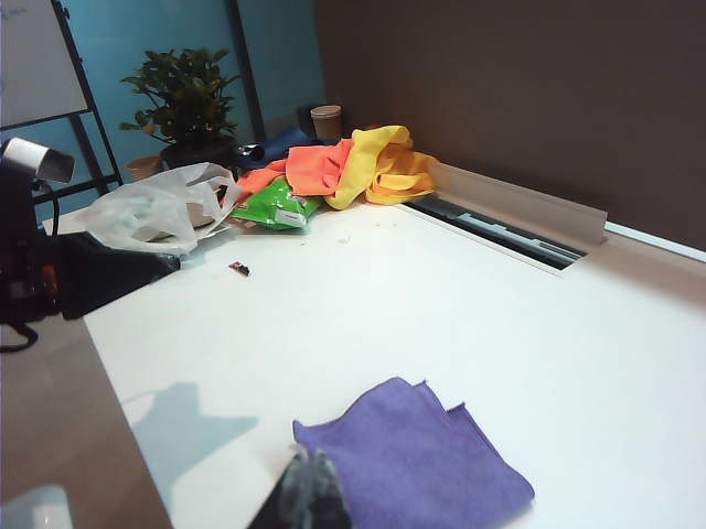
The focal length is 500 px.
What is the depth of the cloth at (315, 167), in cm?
96.6
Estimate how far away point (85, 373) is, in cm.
64.3
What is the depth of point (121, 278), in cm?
37.4
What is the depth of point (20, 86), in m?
2.307
